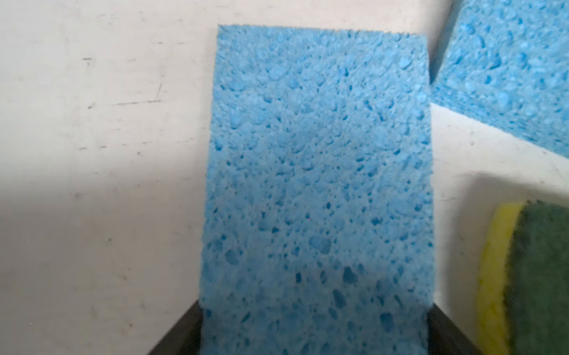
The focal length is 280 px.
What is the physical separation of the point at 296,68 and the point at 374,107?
0.091 ft

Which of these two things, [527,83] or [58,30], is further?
[58,30]

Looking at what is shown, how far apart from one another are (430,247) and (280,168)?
50mm

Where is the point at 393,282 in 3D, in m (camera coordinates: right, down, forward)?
(0.032, 0.028, 0.080)

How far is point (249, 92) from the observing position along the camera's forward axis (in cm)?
8.8

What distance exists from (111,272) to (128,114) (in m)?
0.05

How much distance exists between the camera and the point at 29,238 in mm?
109

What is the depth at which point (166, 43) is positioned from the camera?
107mm

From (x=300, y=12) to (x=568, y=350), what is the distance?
12.5cm

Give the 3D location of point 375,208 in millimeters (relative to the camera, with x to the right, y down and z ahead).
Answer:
(28, 9, 82)

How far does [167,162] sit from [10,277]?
0.06 metres

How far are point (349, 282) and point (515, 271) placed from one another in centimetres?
4.7

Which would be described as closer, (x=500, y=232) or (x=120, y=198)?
(x=500, y=232)

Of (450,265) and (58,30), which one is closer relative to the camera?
(450,265)

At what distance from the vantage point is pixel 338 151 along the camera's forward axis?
0.08m

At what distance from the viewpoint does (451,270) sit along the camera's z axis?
0.298 ft

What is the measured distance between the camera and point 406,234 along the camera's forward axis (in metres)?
0.08

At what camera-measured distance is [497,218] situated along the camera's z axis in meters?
0.09

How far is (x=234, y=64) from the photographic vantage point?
8.9cm

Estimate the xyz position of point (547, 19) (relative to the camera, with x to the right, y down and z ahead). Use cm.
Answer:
(8.4, -4.7, 7.6)

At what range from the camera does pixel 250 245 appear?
8.4 cm
